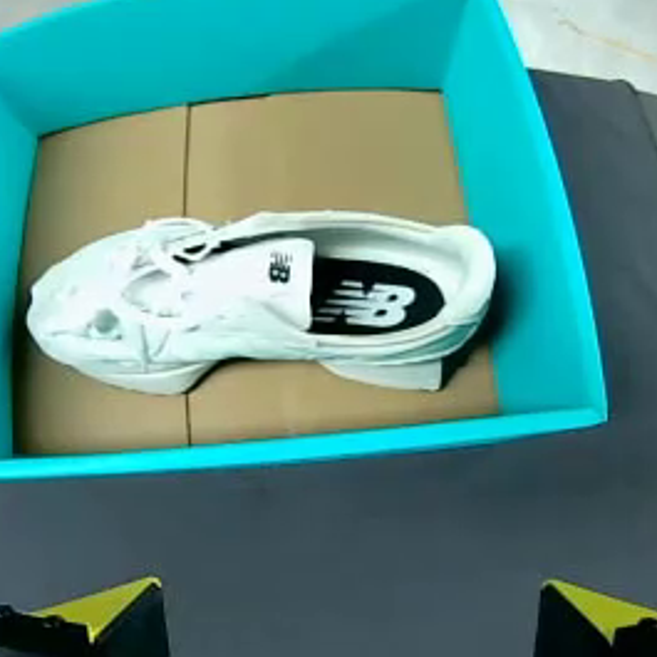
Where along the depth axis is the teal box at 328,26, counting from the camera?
Approximately 296 mm.

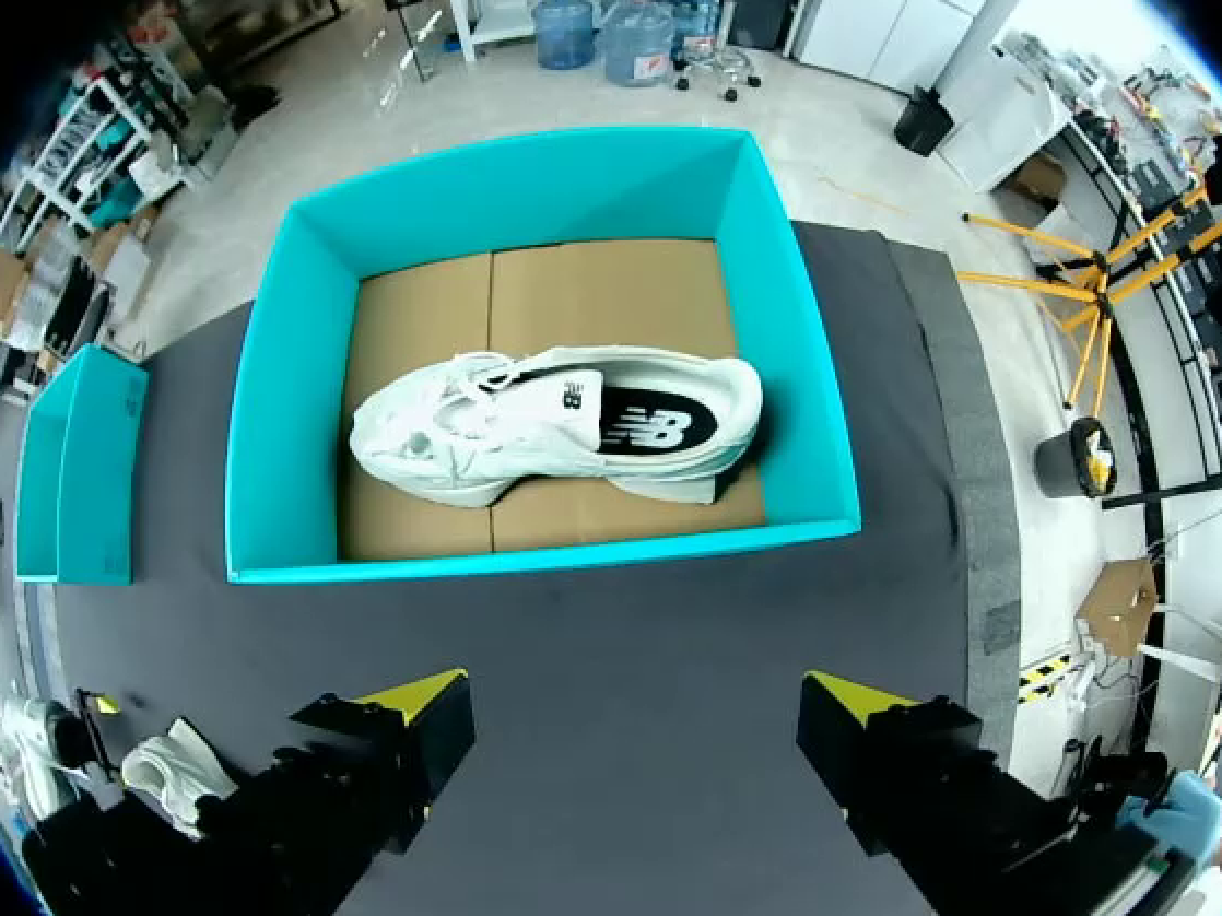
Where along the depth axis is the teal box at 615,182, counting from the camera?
Approximately 296 mm.

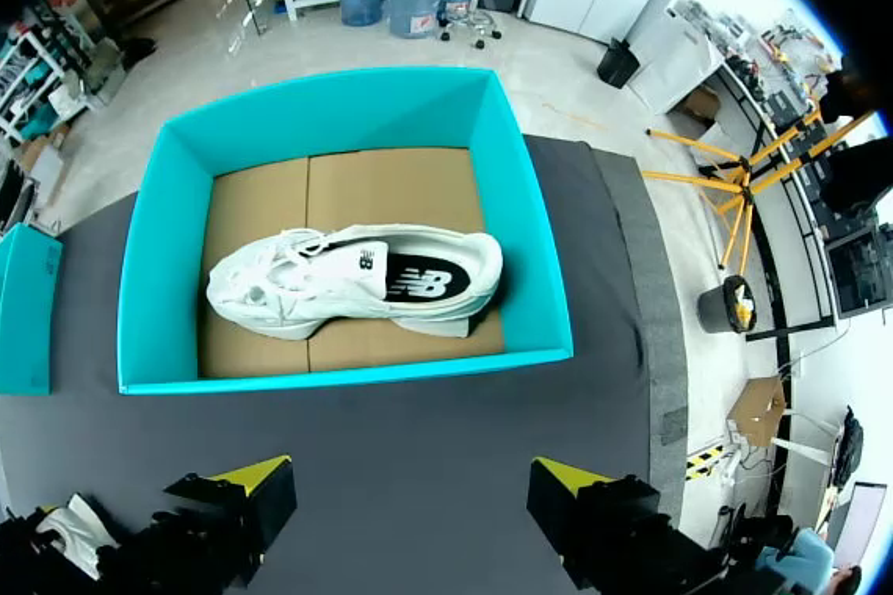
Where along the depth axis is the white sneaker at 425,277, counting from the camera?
Approximately 304 mm.

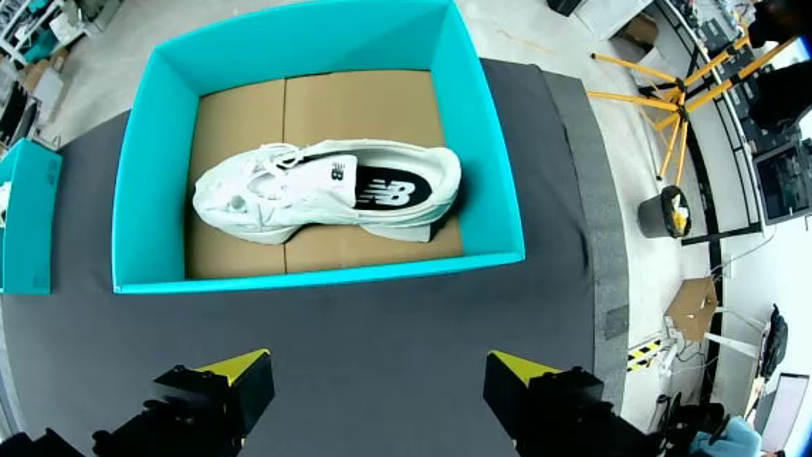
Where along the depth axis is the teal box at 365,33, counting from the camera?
Approximately 296 mm.

